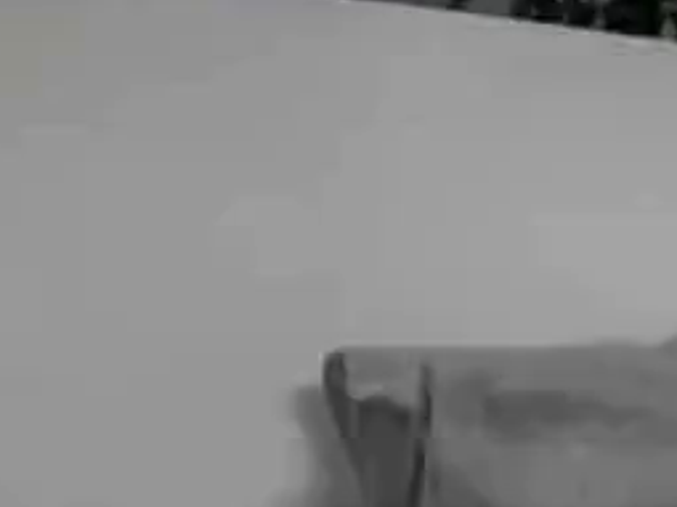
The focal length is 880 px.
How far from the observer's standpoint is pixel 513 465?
26.6 cm

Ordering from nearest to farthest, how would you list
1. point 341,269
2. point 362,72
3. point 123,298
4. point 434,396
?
point 434,396 → point 123,298 → point 341,269 → point 362,72

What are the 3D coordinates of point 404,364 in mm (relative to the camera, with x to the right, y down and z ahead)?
(22, 37, 289)

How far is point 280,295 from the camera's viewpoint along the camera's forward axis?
331 mm

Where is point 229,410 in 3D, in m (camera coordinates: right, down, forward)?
(-0.035, 0.050, 0.280)

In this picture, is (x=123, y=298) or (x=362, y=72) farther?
(x=362, y=72)

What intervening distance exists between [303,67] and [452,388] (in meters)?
0.267

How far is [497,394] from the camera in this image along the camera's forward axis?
0.296 m

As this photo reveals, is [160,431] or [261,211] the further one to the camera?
[261,211]

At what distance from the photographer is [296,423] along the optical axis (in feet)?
0.919

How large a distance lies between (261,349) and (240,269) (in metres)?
0.045

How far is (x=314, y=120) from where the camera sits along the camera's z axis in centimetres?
45.3

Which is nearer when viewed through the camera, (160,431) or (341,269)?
(160,431)

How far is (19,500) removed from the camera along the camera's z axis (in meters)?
0.237

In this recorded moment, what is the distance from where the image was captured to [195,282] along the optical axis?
32.8 centimetres

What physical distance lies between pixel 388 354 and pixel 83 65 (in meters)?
0.247

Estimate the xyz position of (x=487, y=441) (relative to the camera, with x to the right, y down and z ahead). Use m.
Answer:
(0.047, 0.060, 0.271)

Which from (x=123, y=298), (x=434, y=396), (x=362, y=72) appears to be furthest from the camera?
(x=362, y=72)

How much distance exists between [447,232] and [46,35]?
0.233 meters

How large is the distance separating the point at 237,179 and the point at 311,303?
3.43 inches

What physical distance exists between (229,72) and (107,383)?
0.241 m

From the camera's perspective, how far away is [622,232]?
16.90 inches

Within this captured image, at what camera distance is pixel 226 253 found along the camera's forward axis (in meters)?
0.347
